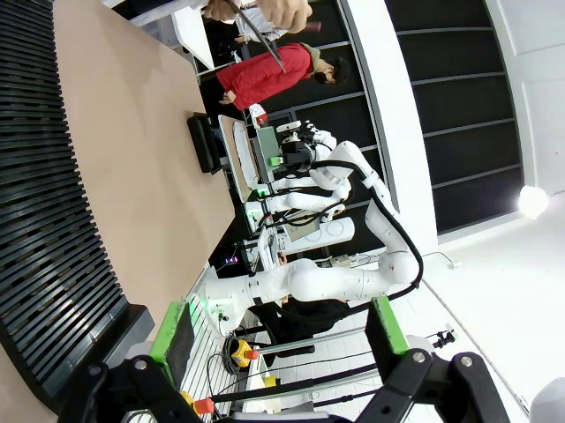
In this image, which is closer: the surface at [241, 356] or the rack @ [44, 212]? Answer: The rack @ [44, 212].
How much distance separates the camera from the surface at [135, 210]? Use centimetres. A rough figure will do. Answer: About 48 centimetres.
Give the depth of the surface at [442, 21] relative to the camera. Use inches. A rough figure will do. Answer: About 163 inches.
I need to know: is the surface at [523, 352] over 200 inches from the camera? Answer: No.
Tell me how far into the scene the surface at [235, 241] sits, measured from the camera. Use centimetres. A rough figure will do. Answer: About 217 centimetres.
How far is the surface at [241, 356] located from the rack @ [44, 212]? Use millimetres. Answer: About 986 millimetres.
